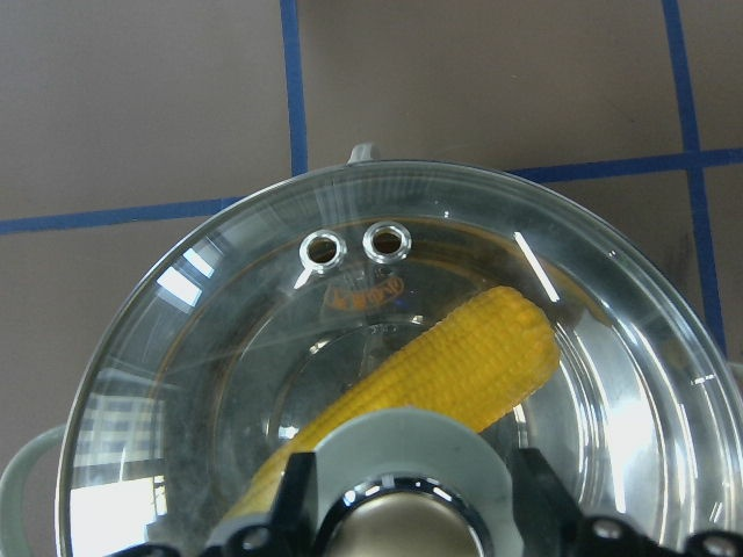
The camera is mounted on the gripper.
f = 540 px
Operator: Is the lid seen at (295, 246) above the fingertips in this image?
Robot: yes
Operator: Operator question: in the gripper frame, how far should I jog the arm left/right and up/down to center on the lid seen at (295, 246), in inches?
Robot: 1.8 in to the left, 2.6 in up
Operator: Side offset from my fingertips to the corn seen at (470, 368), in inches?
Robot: 1.2 in to the right
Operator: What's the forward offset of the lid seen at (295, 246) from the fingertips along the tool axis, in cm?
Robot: roughly 6.9 cm
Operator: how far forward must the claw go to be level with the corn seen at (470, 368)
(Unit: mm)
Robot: roughly 74 mm
